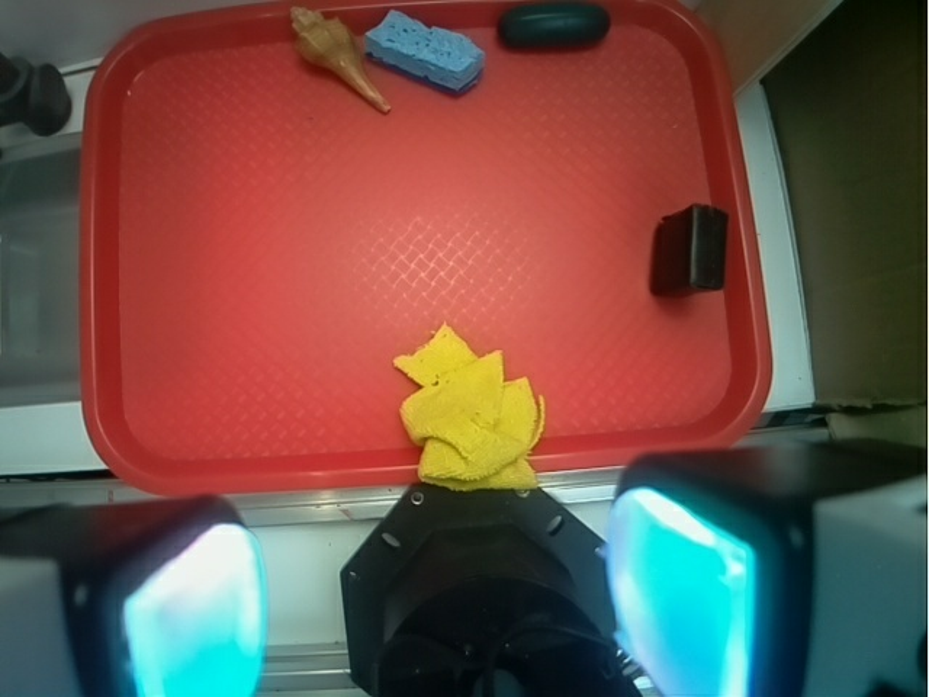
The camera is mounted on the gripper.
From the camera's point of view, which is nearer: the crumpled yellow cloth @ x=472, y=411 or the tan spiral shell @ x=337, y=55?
the crumpled yellow cloth
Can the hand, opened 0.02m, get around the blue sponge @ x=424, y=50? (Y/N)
N
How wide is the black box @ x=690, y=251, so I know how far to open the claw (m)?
0.043m
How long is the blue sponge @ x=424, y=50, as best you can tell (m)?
0.077m
